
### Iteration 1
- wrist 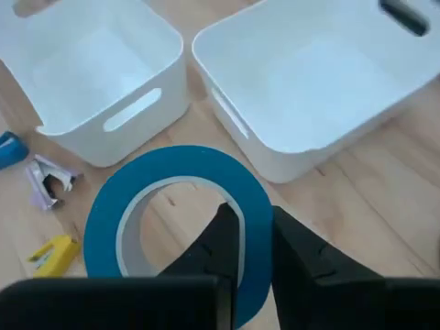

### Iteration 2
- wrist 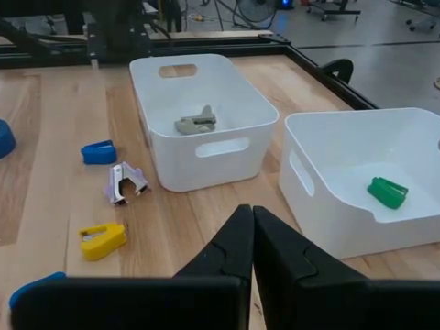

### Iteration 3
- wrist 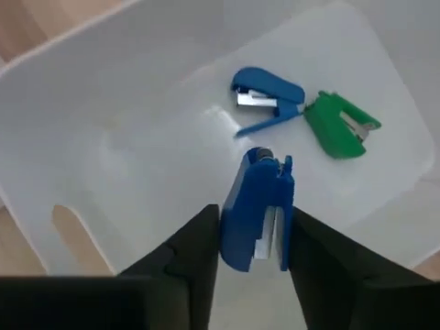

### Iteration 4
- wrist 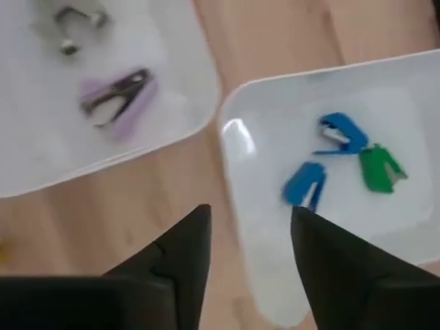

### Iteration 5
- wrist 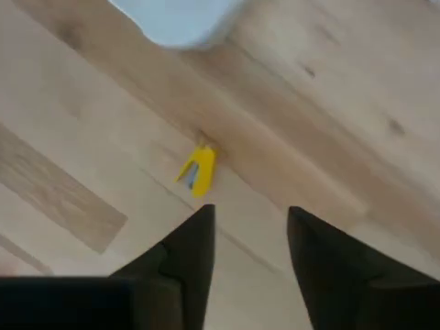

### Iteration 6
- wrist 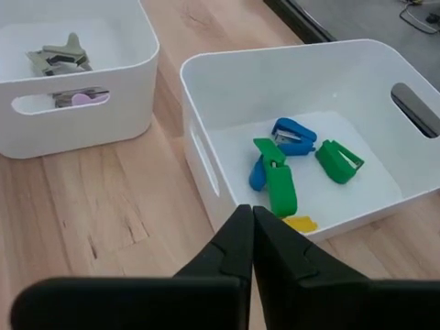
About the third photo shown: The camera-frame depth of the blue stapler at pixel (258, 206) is 4 inches.
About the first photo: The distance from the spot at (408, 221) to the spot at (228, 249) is 10 inches.
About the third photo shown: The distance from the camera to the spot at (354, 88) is 7 inches.
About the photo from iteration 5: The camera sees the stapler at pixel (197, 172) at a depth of 9 inches.
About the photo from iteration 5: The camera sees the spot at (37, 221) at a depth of 10 inches.
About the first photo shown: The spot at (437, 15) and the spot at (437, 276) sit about 8 inches from each other.
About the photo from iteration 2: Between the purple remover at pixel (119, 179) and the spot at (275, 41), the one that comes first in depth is the purple remover at pixel (119, 179).
